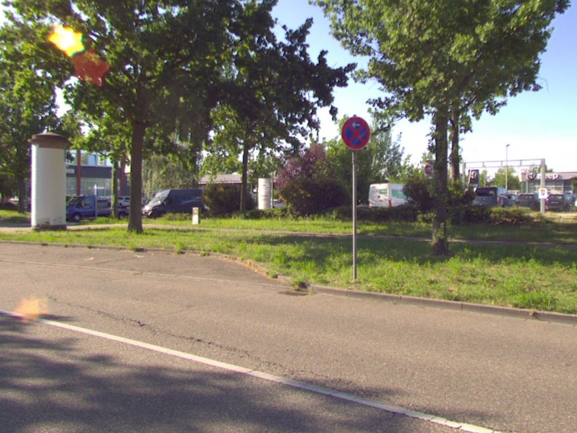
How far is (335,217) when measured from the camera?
25326 mm

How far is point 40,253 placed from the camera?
54.8 ft

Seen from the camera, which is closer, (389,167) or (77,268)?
(77,268)

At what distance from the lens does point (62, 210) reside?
24.6m

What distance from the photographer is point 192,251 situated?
51.2 ft

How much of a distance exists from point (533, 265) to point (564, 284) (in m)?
1.22

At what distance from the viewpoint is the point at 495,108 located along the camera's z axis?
23037 mm

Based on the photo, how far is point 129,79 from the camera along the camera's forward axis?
19.9 metres

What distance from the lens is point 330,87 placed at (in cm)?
1797

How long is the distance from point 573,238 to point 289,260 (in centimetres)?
953

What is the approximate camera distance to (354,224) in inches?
947

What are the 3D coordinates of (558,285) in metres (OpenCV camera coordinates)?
(4.28, 1.06, 8.74)

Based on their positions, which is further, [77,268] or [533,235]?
[533,235]

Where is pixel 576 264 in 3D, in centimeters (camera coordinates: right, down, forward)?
(575, 93, 1098)

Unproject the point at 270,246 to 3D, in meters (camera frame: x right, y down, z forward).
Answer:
(-0.52, 0.86, 16.42)

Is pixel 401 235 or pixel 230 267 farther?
pixel 401 235

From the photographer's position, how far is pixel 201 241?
58.4 ft

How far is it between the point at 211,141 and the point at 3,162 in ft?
115

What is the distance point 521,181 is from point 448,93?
235ft

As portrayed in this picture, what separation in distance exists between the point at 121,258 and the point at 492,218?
1363cm

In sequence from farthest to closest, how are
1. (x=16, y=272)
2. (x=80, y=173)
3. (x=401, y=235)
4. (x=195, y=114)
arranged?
(x=80, y=173) → (x=401, y=235) → (x=195, y=114) → (x=16, y=272)

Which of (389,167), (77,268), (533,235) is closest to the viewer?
(77,268)

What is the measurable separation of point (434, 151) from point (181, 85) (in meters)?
8.03
